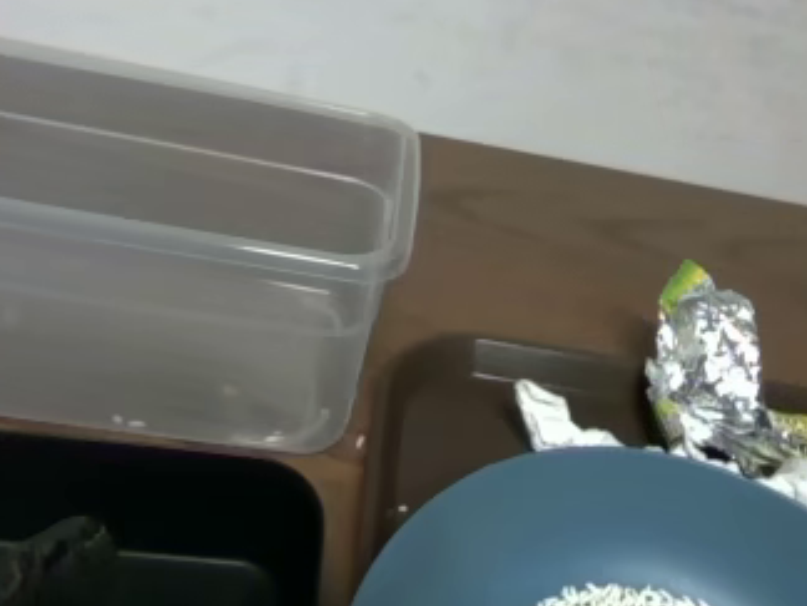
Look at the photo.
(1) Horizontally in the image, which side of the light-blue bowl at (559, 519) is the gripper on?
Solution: Left
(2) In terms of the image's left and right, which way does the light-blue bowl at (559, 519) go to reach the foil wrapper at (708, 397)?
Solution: Right
